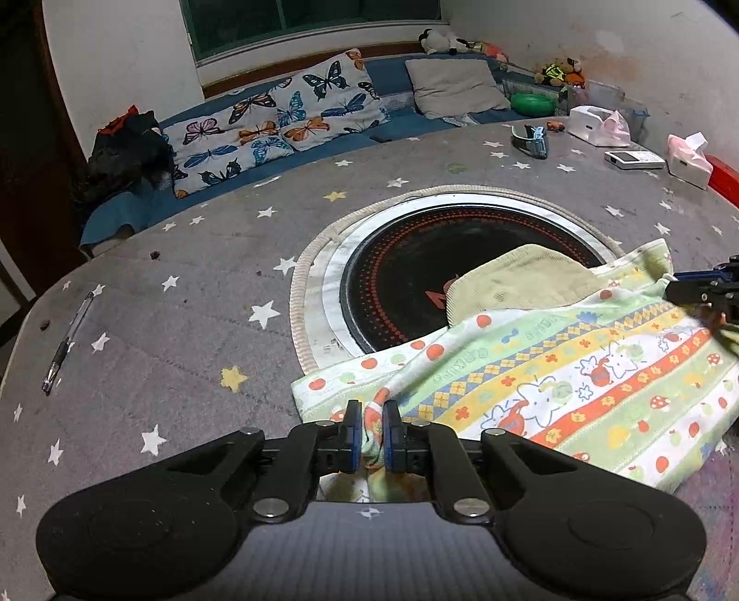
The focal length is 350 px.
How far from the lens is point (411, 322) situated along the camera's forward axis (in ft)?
0.79

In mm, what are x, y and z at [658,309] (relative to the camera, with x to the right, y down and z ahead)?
(206, -12, 183)

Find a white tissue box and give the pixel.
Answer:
(688, 160)

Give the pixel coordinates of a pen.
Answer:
(69, 338)

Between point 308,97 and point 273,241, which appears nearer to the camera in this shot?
point 273,241

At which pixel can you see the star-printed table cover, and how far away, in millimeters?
(185, 287), 305 millimeters

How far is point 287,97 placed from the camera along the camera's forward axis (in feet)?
4.75

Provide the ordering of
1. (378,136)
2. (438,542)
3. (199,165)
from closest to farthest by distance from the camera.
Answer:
1. (438,542)
2. (199,165)
3. (378,136)

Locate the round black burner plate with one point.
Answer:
(416, 268)

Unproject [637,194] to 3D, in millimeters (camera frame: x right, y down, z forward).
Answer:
(362, -179, 340)

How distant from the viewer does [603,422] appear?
133 millimetres

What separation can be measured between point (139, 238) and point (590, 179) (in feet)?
2.12

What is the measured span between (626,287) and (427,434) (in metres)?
0.22

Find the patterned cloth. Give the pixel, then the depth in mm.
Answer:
[568,379], 157 mm

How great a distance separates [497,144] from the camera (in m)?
0.46

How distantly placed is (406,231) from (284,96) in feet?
5.36

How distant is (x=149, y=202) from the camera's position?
120.0 cm

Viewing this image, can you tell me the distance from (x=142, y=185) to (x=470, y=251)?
58.04 inches

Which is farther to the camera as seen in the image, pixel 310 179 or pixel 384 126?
pixel 384 126

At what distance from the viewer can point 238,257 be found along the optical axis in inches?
12.76

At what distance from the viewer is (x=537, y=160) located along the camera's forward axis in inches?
16.37

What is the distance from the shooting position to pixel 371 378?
190 millimetres

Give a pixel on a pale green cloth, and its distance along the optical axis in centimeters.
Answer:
[517,282], 23.4 centimeters
